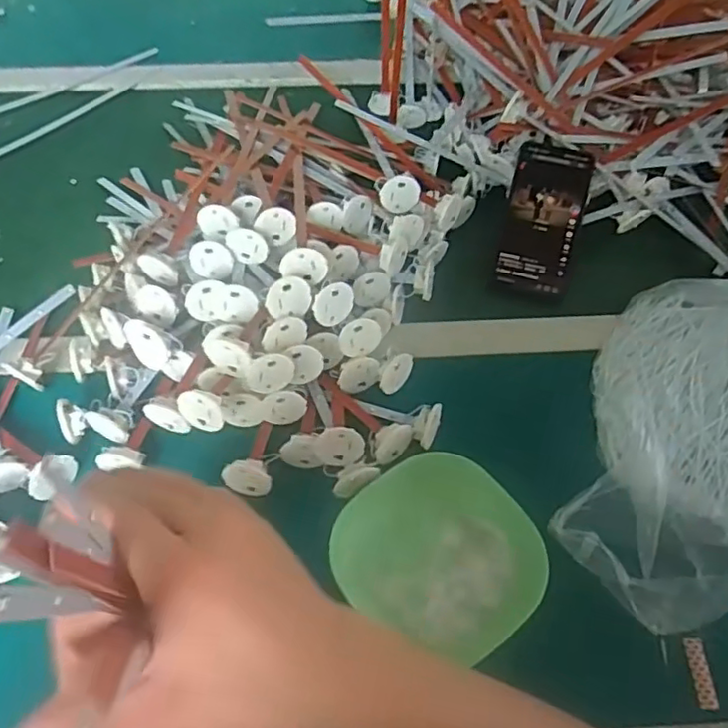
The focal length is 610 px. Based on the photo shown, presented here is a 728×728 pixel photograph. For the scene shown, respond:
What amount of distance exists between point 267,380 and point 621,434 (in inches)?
11.69

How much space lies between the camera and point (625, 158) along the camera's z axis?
26.32 inches

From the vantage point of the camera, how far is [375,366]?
54.3 centimetres

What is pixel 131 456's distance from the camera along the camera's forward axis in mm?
502

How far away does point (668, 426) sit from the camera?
0.51 meters

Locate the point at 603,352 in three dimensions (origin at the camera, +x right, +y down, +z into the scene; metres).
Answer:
(0.221, -0.010, 0.563)

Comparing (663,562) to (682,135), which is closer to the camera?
(663,562)

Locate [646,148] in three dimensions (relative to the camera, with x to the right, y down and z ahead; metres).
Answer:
(0.318, -0.242, 0.686)

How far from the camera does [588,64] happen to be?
0.69 meters

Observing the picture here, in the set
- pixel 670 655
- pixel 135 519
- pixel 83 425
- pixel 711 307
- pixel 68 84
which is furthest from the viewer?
pixel 68 84

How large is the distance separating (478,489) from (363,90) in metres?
0.60

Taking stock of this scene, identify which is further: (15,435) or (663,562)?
(15,435)

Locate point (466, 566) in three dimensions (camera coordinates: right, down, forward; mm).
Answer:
(79, 156, 473)

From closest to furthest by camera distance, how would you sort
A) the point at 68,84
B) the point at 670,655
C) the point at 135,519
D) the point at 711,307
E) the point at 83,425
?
the point at 135,519 → the point at 670,655 → the point at 83,425 → the point at 711,307 → the point at 68,84

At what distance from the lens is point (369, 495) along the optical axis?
46.7 cm

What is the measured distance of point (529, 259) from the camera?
63.1 cm

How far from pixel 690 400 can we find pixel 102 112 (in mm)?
764

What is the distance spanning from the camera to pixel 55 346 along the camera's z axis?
0.55 metres

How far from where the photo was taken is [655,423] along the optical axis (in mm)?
509

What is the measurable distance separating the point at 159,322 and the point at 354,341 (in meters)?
0.18

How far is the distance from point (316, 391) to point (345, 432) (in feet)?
0.23

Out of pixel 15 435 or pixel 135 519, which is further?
pixel 15 435

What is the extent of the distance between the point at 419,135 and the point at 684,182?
0.32m
